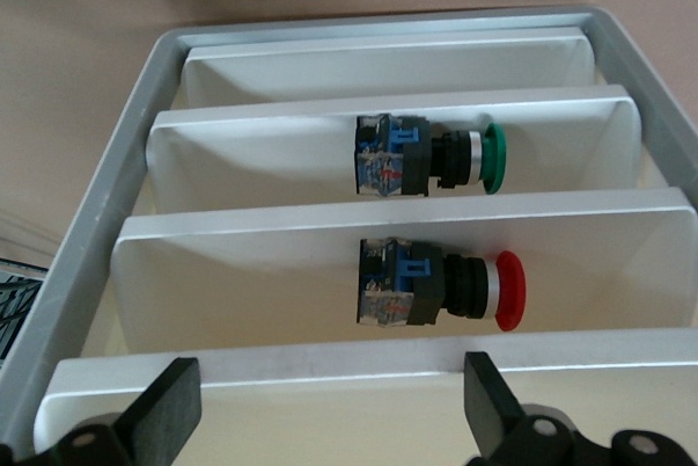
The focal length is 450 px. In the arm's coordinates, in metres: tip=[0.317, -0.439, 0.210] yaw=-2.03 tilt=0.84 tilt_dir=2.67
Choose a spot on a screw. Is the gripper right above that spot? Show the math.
Screw: at (643, 443)
Where the gripper would land: (337, 226)
Offset right in the image ≈ 0.070 m
Offset up in the image ≈ 0.062 m (measured parallel to the ground, though from here the point appears below the landing spot)
Image right, in the arm's axes = (cos(yaw), sin(yaw)) = (cos(-2.03), sin(-2.03)) = (-0.443, -0.896)
Image up, in the arm's axes = (-sin(yaw), cos(yaw)) = (0.896, -0.443)
Move = offset right × image right + offset up × image up = 0.070 × (-0.443, -0.896) + 0.062 × (0.896, -0.443) = (0.025, -0.090) m
New position = tip + move = (0.317, -0.439) + (0.025, -0.090) = (0.342, -0.529) m
Distance to move = √(0.025² + (-0.090)²) = 0.093 m
Lined up (within 0.02 m)? 0.093 ≥ 0.02, so no
